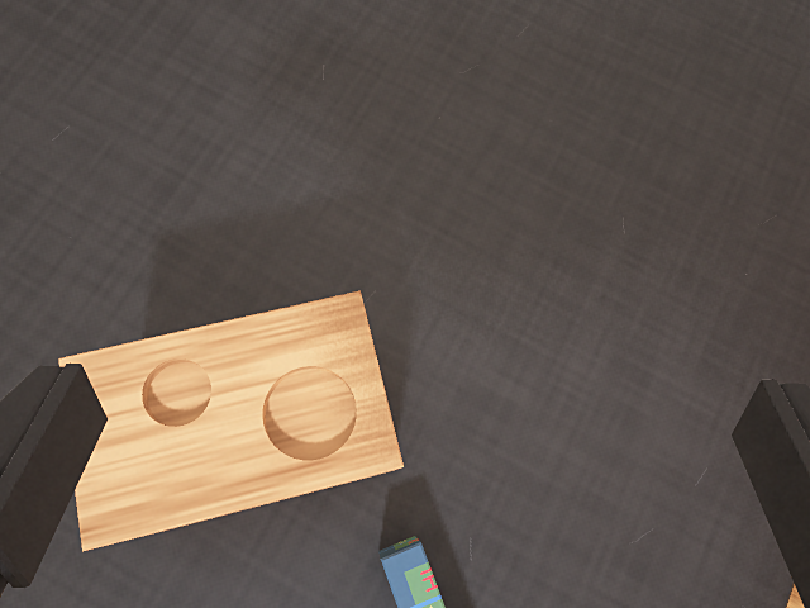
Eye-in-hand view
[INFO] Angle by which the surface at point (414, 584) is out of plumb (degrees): 90 deg
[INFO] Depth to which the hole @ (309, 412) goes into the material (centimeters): 0.7 cm
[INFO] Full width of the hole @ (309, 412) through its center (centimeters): 3.1 cm
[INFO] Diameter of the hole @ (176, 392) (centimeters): 2.2 cm
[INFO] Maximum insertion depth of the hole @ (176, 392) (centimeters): 0.6 cm
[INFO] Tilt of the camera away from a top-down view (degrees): 16 deg
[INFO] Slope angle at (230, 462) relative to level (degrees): 0 deg
